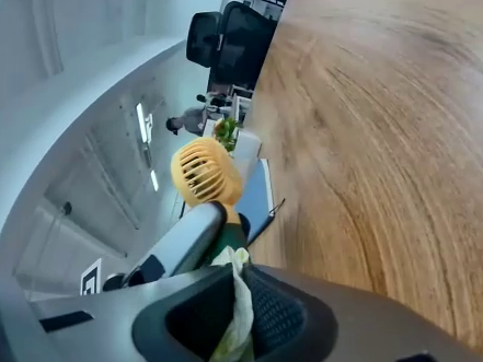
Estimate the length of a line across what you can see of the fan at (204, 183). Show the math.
Actual size ≈ 5.7 cm
Opposite edges: (182, 197), (235, 165)
Apparent size = √((235 − 182)² + (197 − 165)²) = 62 px
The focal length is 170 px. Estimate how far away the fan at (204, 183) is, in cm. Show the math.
Depth = focal length × actual size ÷ apparent size = 170 × 5.7 ÷ 62 = 15.6 cm
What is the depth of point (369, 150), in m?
0.117
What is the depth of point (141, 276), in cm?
10.3
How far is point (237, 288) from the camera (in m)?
0.100
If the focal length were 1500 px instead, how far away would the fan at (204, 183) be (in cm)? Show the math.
Depth = focal length × actual size ÷ apparent size = 1500 × 5.7 ÷ 62 = 137.9 cm
